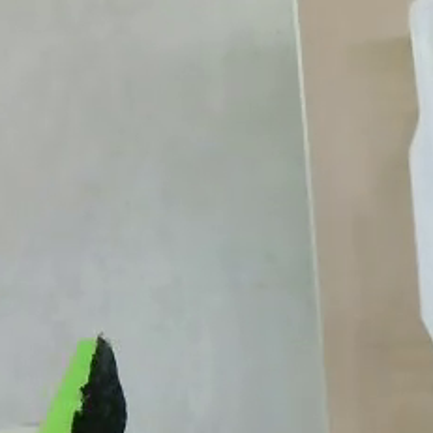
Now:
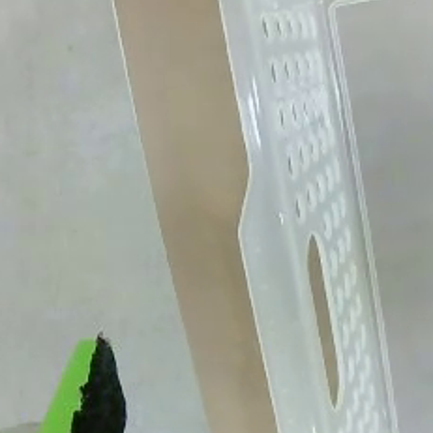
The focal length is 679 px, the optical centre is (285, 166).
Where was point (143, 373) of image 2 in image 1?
out of view
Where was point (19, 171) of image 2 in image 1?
[59, 312]
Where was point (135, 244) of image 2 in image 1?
[161, 395]
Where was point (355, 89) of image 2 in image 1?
out of view
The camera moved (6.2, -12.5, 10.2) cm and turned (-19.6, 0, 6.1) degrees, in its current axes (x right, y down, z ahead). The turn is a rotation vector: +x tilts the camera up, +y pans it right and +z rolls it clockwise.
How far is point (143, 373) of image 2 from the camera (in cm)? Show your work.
Same point in image 1: out of view, so can't triangulate
Depth: about 130.1 cm
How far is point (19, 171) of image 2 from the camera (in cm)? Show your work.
Same point in image 1: (59, 312)
Lens distortion: too large to triangulate
Depth: about 126.0 cm
